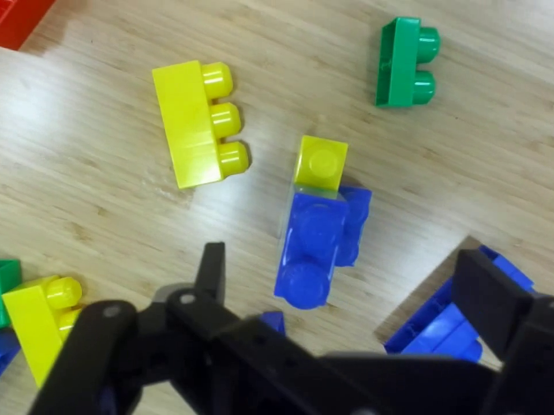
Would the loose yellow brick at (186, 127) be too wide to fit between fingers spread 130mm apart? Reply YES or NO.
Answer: NO
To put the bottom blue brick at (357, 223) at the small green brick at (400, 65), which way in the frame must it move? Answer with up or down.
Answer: up
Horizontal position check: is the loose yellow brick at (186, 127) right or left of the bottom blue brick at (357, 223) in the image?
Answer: left
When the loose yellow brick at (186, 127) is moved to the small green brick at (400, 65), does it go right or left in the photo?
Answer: right
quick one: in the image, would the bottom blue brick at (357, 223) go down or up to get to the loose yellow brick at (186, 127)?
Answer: up
